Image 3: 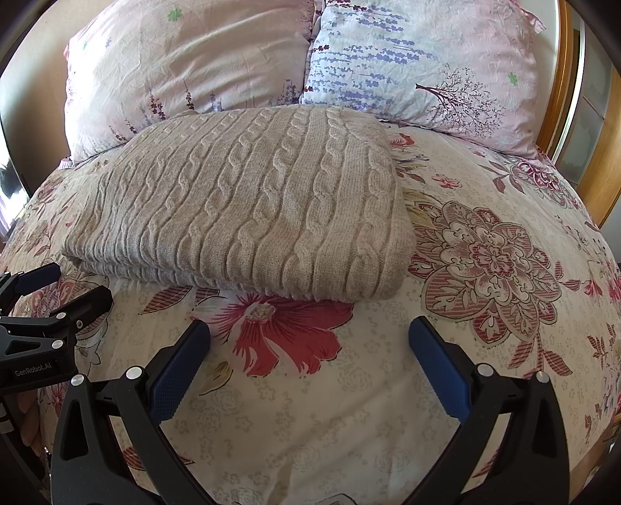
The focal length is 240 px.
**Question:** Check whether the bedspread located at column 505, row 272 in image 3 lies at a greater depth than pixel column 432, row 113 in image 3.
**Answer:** No

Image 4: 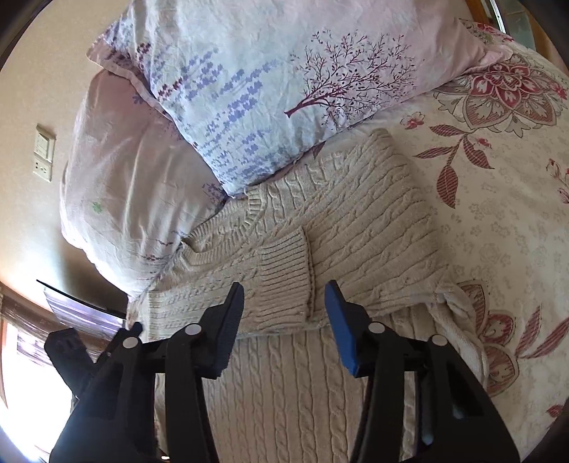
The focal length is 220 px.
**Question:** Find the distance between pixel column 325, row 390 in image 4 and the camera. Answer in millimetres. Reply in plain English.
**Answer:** It's roughly 124 mm from the lens.

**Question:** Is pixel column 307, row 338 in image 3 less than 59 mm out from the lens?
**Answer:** No

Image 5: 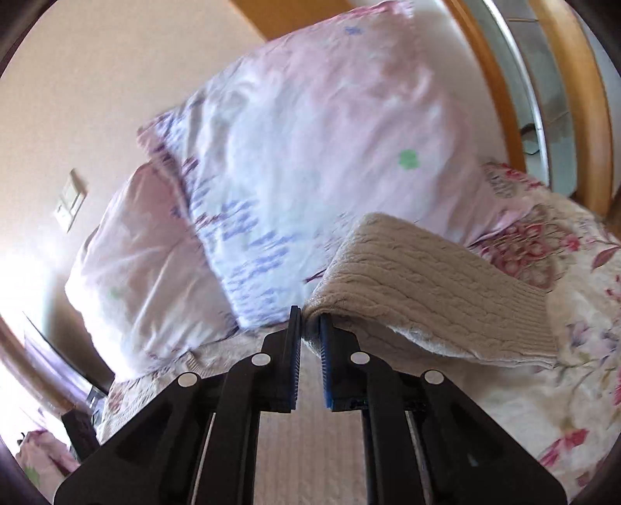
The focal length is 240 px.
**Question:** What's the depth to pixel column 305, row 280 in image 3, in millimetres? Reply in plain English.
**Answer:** Roughly 93 mm.

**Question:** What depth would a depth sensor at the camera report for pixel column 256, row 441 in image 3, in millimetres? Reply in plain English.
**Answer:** Its depth is about 74 mm.

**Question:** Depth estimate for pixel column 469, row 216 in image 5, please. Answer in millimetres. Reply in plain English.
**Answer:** Estimated at 221 mm.

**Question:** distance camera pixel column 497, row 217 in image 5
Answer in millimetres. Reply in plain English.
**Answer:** The depth is 224 mm.

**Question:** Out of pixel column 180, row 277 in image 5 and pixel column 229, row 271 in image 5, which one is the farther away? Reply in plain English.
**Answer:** Pixel column 180, row 277 in image 5.

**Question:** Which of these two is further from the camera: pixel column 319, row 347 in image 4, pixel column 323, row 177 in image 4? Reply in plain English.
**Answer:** The farther one is pixel column 323, row 177 in image 4.

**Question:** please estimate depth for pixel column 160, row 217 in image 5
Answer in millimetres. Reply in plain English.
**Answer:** About 303 mm.

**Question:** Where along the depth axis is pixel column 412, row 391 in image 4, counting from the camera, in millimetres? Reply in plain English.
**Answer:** 88 mm from the camera.

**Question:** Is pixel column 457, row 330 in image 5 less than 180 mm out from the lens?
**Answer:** Yes

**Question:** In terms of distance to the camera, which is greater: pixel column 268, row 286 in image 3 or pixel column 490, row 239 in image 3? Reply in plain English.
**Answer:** Pixel column 490, row 239 in image 3, by depth.

